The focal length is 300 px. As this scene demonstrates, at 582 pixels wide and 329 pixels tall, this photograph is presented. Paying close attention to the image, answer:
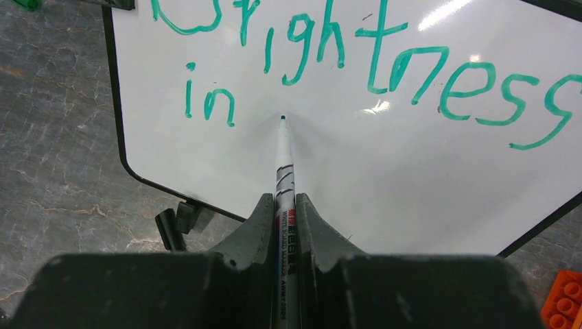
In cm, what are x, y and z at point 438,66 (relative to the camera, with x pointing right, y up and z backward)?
(7.6, 5.1, -15.1)

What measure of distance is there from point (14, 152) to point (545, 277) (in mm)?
514

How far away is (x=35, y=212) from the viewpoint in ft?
0.876

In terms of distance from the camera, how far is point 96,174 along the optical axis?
276 mm

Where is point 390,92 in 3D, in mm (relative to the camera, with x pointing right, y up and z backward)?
(56, 41, -165)

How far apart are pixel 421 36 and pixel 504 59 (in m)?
0.041

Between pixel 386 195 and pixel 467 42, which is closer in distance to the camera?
pixel 467 42

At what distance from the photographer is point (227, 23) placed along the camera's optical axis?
162 millimetres

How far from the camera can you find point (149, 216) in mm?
271

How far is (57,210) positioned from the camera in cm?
26.8

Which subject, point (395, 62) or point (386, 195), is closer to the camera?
point (395, 62)

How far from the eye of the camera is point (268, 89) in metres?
0.180

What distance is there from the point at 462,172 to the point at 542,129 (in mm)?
44

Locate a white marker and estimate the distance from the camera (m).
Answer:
(283, 161), 0.151 m

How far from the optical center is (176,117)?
0.682 feet

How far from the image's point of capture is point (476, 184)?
18.3 cm

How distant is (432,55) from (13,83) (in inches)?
14.62
